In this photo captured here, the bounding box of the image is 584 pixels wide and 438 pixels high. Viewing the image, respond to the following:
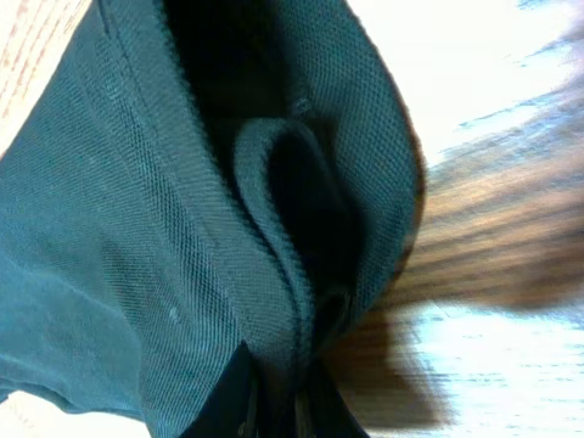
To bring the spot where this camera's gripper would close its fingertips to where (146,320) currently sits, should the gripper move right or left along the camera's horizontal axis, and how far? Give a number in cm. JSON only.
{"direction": "left", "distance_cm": 4.3}

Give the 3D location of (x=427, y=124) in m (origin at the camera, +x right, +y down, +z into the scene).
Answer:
(0.024, -0.017, 0.072)

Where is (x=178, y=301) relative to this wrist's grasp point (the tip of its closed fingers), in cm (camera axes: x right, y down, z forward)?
(-2.9, -1.0, 1.9)

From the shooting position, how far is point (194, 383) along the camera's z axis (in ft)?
0.391

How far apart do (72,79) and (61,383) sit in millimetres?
161

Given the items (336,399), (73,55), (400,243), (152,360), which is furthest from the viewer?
(152,360)

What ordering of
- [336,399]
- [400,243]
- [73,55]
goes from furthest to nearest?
[73,55] → [400,243] → [336,399]

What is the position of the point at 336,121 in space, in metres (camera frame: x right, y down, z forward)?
(0.009, -0.020, 0.080)

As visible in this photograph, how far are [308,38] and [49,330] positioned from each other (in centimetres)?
17.8

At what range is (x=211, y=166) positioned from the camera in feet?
0.279

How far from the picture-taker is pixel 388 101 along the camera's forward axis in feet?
0.243

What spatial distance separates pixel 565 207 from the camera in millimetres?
67

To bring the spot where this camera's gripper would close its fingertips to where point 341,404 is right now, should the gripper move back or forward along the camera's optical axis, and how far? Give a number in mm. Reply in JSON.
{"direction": "back", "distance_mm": 32}

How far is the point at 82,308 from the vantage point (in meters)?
0.157

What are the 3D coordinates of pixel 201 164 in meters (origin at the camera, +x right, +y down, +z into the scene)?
(-0.020, -0.012, 0.087)

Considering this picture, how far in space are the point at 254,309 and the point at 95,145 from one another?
69 millimetres

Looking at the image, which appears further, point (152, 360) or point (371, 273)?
point (152, 360)

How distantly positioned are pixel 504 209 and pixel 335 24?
0.045 meters

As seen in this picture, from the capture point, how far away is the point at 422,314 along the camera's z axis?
0.091 metres

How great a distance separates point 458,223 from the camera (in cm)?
7.7

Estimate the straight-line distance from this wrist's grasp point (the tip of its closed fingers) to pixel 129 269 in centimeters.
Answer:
5.9

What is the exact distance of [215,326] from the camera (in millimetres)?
106

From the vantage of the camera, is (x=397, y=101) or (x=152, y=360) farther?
(x=152, y=360)

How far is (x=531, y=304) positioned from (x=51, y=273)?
0.159 metres

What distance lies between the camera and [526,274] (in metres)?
0.075

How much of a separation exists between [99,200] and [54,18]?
0.178 feet
